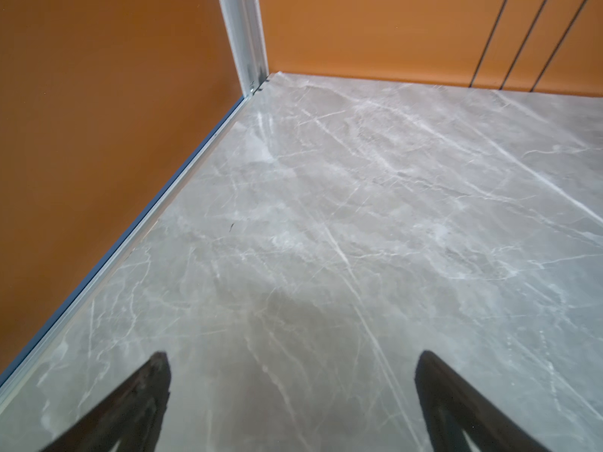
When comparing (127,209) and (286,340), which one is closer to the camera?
(286,340)

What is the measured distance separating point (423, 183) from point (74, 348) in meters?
0.310

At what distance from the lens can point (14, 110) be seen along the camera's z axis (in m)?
0.184

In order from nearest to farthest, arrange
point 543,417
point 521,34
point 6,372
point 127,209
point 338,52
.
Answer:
point 543,417 < point 6,372 < point 127,209 < point 521,34 < point 338,52

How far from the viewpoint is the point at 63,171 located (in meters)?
0.221

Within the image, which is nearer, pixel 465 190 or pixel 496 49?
pixel 465 190

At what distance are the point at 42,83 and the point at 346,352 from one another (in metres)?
0.299

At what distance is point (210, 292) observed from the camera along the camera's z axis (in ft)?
0.644

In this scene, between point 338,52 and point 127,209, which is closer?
point 127,209

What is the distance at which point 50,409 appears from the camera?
6.22 inches

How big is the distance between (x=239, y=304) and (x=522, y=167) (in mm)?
282

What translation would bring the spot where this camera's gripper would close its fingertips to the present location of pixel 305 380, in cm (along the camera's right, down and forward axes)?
(0.5, 4.0, 6.2)

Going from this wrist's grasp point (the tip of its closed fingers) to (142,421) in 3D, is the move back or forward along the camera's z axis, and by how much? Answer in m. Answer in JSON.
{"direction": "back", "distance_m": 0.020}

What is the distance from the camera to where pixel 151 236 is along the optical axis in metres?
0.231

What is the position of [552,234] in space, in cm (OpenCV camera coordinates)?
(19.5, 0.6, 20.2)

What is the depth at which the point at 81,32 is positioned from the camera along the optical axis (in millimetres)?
209

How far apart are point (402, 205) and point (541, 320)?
4.58 inches

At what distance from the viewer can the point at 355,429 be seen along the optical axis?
143mm

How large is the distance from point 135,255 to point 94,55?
6.85 inches

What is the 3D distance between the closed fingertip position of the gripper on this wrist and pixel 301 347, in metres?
0.078

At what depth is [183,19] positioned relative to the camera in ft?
0.992

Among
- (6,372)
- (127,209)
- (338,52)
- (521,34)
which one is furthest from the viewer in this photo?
(338,52)

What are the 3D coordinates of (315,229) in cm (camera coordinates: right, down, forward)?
(1.2, 0.3, 22.2)

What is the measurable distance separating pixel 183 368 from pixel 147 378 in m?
0.106

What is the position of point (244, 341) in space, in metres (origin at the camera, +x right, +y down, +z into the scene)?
(-0.039, 0.074, 0.174)

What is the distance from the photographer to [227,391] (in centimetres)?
15.8

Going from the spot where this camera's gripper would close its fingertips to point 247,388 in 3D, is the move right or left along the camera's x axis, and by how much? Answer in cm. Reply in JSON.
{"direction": "left", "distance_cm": 3.1}
